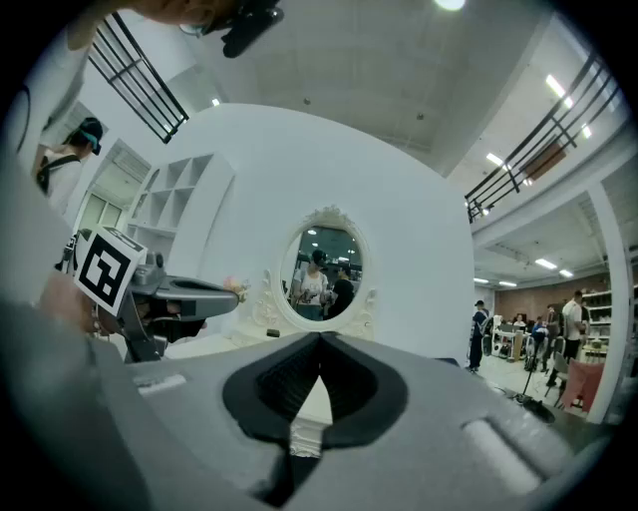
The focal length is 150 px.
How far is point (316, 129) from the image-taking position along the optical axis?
3.765ft

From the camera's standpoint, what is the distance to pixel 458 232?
846mm

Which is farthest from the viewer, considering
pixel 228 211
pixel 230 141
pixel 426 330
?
pixel 230 141

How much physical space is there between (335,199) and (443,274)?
0.837 meters

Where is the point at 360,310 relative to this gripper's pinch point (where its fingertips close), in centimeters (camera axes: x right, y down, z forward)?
(21.1, 23.5, 63.0)

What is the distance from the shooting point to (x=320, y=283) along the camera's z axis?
829mm

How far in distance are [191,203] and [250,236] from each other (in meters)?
0.452

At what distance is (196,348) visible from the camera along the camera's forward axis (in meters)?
0.500

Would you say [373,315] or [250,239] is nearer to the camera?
[373,315]

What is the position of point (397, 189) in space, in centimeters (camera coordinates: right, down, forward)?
(53.3, -46.2, 93.7)

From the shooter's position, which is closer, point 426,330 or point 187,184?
point 426,330

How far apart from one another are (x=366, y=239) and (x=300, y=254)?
392 mm

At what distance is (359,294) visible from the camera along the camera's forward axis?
2.486 ft

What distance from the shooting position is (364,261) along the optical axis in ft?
2.630

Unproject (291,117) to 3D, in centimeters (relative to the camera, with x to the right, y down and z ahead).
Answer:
(-30.6, -143.8, 122.8)

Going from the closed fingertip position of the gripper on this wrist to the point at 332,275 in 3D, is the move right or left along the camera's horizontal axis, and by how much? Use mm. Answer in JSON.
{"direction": "right", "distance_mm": 72}

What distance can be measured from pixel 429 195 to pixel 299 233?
3.193ft

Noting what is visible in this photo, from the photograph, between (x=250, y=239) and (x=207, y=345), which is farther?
(x=250, y=239)

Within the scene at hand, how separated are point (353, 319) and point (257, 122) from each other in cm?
203.0

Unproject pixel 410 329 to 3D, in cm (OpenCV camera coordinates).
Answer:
(49.9, 41.7, 71.9)

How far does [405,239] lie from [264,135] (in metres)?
1.515

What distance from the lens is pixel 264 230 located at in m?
0.905

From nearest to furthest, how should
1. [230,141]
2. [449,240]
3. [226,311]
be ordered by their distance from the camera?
[226,311] → [449,240] → [230,141]

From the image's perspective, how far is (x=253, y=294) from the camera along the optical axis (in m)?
0.783

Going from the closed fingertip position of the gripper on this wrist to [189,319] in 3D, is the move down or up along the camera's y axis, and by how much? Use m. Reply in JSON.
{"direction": "down", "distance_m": 0.021}

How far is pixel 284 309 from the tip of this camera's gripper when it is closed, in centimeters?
71.2

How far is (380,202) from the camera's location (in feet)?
2.991
